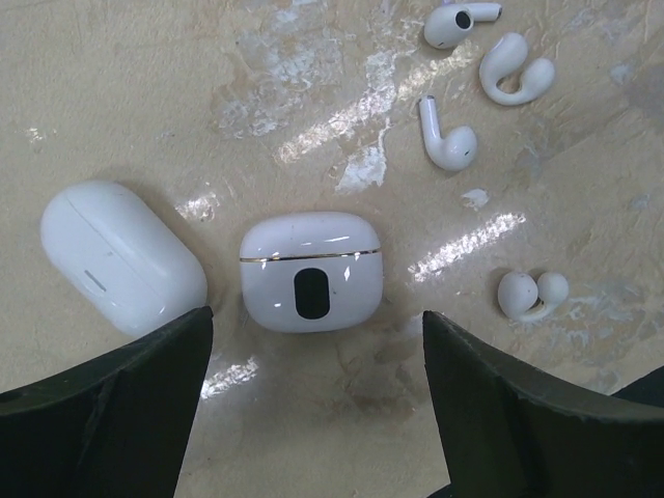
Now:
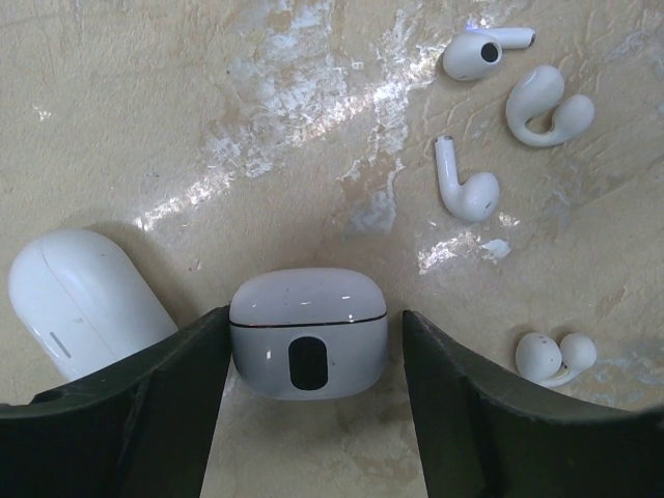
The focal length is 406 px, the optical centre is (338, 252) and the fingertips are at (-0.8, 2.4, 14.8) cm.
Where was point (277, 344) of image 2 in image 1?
[283, 276]
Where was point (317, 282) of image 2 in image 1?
[318, 221]
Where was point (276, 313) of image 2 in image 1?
[282, 249]
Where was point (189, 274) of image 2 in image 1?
[202, 224]
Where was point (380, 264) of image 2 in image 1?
[373, 212]
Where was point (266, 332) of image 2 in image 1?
[273, 265]
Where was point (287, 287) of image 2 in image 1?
[292, 225]
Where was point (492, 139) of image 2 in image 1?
[468, 100]
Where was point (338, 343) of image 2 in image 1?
[338, 274]
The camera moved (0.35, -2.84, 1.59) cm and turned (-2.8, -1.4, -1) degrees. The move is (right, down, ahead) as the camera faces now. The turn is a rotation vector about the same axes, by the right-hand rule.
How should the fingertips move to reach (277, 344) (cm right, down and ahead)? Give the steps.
Match in image 1: (283, 276)
Lens distortion: small
With the camera's turn undone = (283, 276) rotated by (2.8, 1.4, 1) degrees = (293, 255)
Disparity in y = 255 - 344 = -89 px
Pixels from centre = 255 - 252 = 3 px
Depth = (focal length * move down - pixels from centre * move ahead) / disparity = (406 * (-2.84) - 3 * 1.59) / (-89) = (-1153.04 - 4.77) / (-89) = -1157.81 / (-89) = 13.0 cm
Right of the camera = (x - centre x) * depth / focal length = (277 - 338) * 13.0 / 406 = -2.0 cm
Down from the camera = (y - centre y) * depth / focal length = (344 - 252) * 13.0 / 406 = 2.9 cm
Offset = (right, down, depth) - fingertips = (-2.0, 2.9, 13.0) - (-0.8, 2.4, 14.8) = (-1.2, 0.5, -1.8) cm
If I closed now, would that point be between the fingertips? maybe
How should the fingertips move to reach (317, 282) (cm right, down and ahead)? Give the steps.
Match in image 1: (318, 221)
Lens distortion: small
With the camera's turn undone = (318, 221) rotated by (2.8, 1.4, 1) degrees = (329, 201)
Disparity in y = 201 - 282 = -81 px
Pixels from centre = 201 - 252 = -51 px
Depth = (focal length * move down - pixels from centre * move ahead) / disparity = (406 * (-2.84) - (-51) * 1.59) / (-81) = (-1153.04 - (-81.09)) / (-81) = -1071.95 / (-81) = 13.2 cm
Right of the camera = (x - centre x) * depth / focal length = (317 - 338) * 13.2 / 406 = -0.7 cm
Down from the camera = (y - centre y) * depth / focal length = (282 - 252) * 13.2 / 406 = 1.0 cm
Offset = (right, down, depth) - fingertips = (-0.7, 1.0, 13.2) - (-0.8, 2.4, 14.8) = (0.1, -1.4, -1.6) cm
If I closed now, would that point be between the fingertips? no
